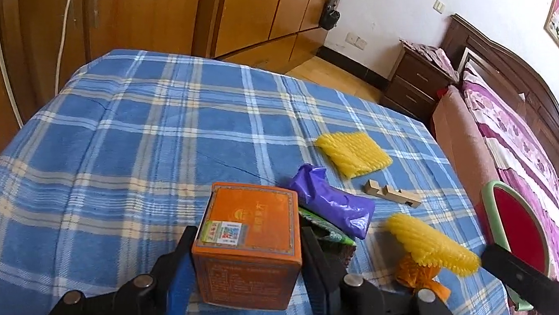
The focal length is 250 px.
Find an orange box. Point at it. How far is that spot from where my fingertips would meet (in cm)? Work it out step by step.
Where the fingertips would meet: pixel (251, 233), depth ≈ 13.1 cm
Orange box: pixel (246, 247), depth ≈ 9.6 cm
Ahead = object depth - fingertip depth = 9.6 - 13.1 = -3.5 cm
Right of the fingertips ≈ -0.2 cm
Down from the fingertips ≈ -0.4 cm
Total distance = √(ahead² + right² + down²) = √((-3.5)² + (-0.2)² + (-0.4)²) = 3.5 cm
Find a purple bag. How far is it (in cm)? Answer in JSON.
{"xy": [349, 212], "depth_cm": 18.5}
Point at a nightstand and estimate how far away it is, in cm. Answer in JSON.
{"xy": [418, 78], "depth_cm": 144.0}
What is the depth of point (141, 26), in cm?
56.7
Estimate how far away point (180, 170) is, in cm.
19.9
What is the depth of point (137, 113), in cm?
23.1
